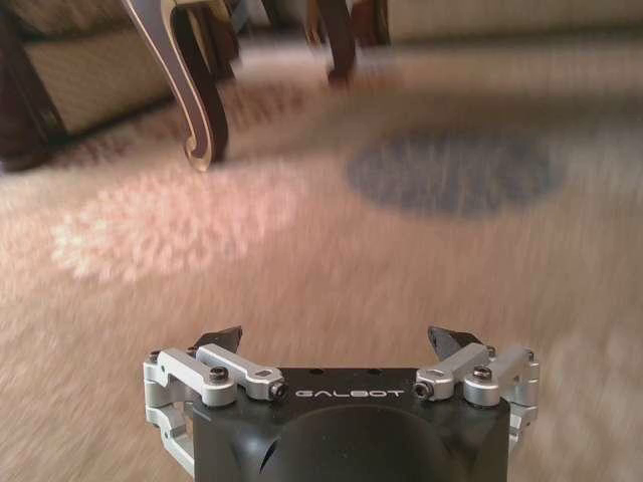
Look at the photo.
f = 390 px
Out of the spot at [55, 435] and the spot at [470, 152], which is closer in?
spot at [55, 435]
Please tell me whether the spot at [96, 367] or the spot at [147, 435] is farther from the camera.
spot at [96, 367]
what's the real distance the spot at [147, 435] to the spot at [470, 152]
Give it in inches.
22.5
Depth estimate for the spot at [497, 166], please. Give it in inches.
22.0
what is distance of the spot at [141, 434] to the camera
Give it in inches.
12.4
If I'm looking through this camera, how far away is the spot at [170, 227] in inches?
22.1
